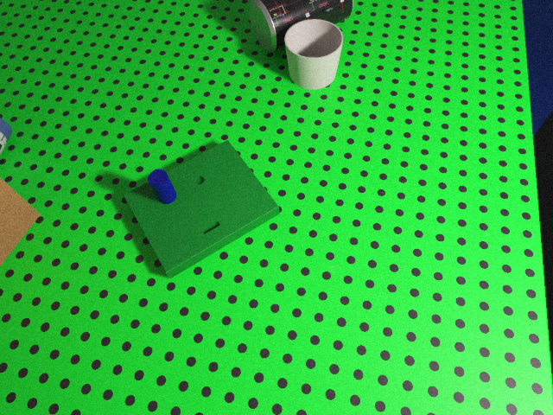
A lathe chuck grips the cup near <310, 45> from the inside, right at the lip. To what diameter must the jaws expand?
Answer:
0.06 m
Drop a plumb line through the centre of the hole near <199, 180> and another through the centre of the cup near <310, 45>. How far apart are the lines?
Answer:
0.21 m
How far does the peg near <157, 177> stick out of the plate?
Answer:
0.03 m
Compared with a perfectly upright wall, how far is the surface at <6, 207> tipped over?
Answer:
0 deg
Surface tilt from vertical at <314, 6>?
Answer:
35 deg
